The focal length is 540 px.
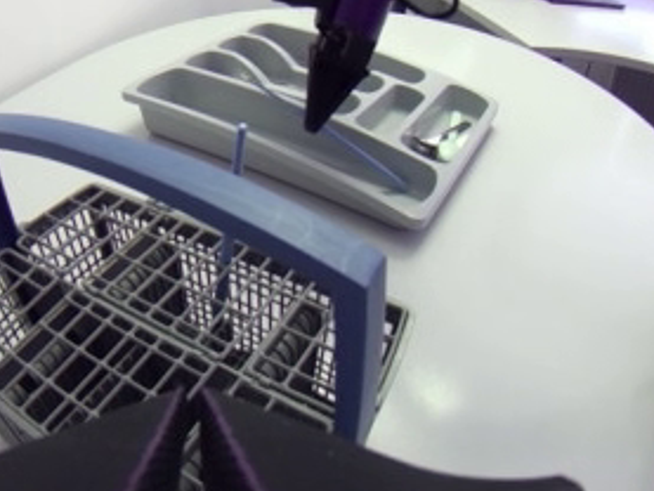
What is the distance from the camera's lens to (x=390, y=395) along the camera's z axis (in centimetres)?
35.6

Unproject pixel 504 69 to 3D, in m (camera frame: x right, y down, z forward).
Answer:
(0.295, -0.274, 0.795)

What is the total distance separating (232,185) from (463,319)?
29.8cm

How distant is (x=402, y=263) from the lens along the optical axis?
1.489 feet

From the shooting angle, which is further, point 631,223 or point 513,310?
point 631,223

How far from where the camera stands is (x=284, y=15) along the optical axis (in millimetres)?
929

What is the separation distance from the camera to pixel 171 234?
0.28 m

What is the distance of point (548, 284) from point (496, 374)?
0.12m

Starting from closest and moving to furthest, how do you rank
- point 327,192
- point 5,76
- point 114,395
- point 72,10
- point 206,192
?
point 206,192 < point 114,395 < point 327,192 < point 5,76 < point 72,10

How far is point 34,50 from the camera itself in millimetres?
697

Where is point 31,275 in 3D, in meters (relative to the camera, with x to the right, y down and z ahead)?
(-0.155, 0.015, 0.251)

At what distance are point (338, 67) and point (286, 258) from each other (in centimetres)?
32.0

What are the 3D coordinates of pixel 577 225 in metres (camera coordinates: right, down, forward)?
(0.262, -0.021, 0.513)

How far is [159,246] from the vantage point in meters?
0.27

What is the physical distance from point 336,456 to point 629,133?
2.597 feet

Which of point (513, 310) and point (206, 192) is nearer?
point (206, 192)

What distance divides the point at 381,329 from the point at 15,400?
0.16 metres

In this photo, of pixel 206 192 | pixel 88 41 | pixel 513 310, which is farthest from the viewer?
pixel 88 41

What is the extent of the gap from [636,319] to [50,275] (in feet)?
1.52

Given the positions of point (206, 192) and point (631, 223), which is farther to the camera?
point (631, 223)

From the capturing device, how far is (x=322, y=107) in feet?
1.51

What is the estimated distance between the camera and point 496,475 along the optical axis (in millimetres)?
315

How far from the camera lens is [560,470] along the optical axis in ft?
1.05
